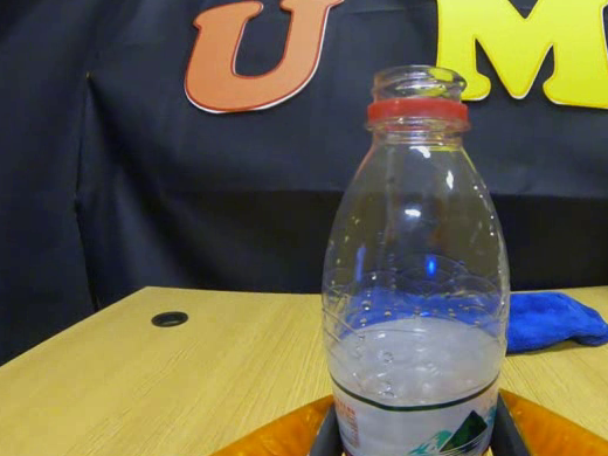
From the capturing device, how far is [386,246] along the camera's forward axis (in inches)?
3.62

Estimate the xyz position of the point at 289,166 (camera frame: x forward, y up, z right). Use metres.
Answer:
(0.539, 0.100, -0.024)

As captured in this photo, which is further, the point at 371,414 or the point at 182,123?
the point at 182,123

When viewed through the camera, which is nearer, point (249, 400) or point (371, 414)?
point (371, 414)

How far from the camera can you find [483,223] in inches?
3.60

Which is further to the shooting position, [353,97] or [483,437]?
[353,97]

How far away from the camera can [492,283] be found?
89mm

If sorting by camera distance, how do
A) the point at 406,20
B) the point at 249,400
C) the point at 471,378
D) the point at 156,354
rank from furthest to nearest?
the point at 406,20 → the point at 156,354 → the point at 249,400 → the point at 471,378

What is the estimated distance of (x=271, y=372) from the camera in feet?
1.061

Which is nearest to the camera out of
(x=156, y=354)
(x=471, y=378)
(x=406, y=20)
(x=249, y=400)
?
(x=471, y=378)

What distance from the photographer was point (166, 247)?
0.637 m

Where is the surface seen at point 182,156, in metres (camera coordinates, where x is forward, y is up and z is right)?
(0.584, 0.131, -0.204)

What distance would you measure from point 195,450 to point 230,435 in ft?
0.102

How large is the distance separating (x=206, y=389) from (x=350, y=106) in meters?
0.440

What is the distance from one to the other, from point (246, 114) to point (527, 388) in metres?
0.543

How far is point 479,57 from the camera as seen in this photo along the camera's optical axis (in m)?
0.452

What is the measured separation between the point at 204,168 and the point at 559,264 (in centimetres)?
58.0

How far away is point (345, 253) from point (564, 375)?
283 mm

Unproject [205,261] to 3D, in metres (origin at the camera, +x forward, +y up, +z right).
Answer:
(0.612, -0.060, -0.168)

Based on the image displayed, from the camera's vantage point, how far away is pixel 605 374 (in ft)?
0.730

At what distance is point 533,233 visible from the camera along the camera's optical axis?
466 millimetres

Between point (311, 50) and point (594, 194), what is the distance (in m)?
0.502

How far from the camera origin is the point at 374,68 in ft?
1.631
